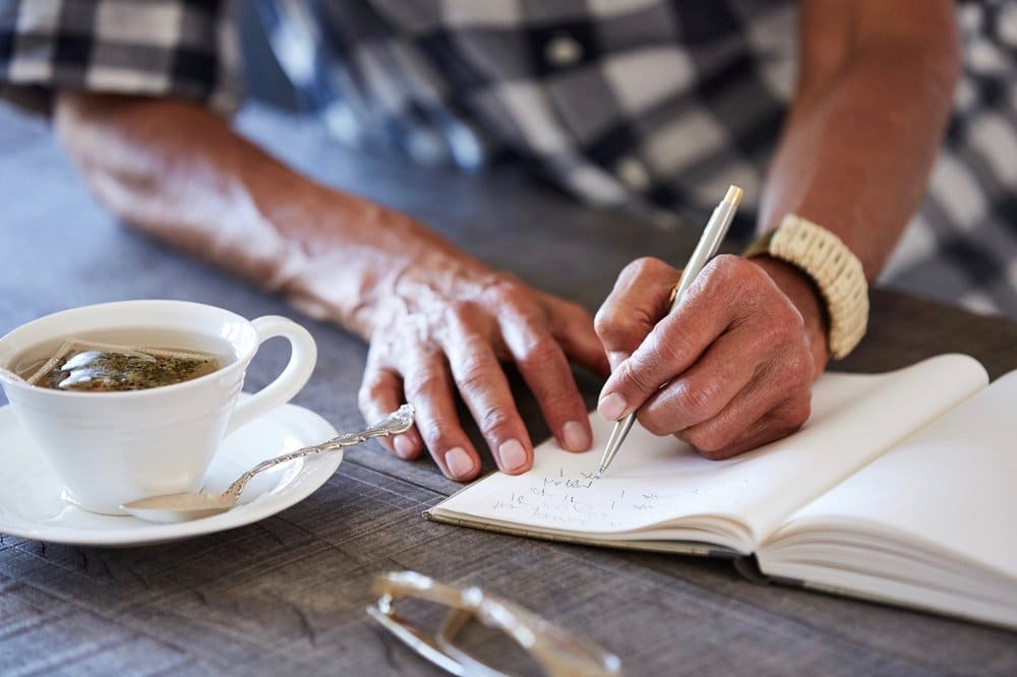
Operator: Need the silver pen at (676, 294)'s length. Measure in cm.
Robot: 12.9
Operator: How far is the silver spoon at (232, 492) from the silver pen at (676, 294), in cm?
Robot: 19.6
